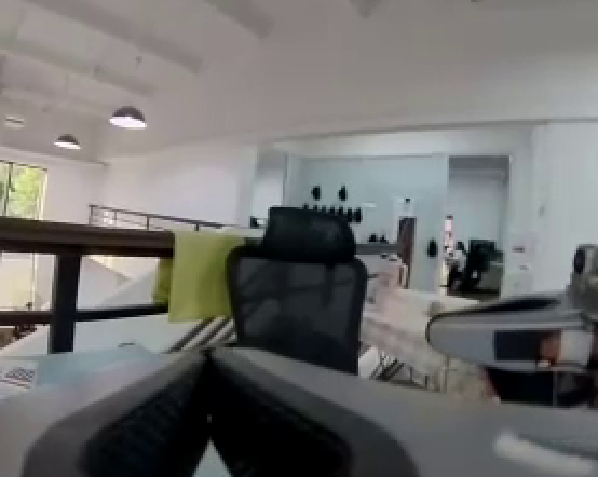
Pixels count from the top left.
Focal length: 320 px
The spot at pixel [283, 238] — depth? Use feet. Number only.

3.5

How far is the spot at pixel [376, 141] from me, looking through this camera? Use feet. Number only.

16.0

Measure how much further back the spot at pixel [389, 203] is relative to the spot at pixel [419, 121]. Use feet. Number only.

7.4

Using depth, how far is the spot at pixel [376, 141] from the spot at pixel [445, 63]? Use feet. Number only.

6.2

